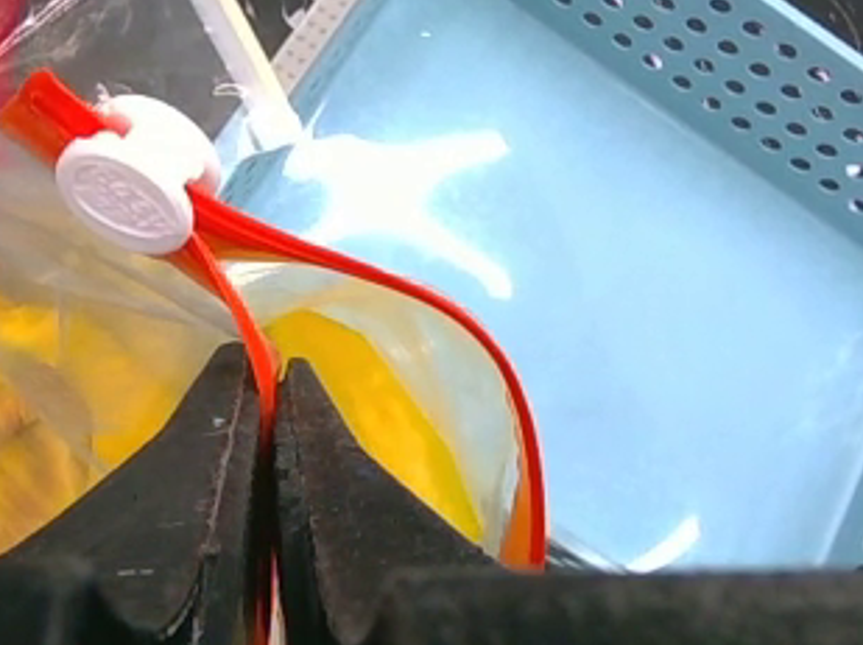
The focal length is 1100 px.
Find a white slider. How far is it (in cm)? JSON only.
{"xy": [121, 185], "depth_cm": 11.7}
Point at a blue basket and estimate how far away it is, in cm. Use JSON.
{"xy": [775, 291], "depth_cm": 44.9}
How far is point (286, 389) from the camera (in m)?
0.127
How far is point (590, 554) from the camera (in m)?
0.398
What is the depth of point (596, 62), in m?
0.459
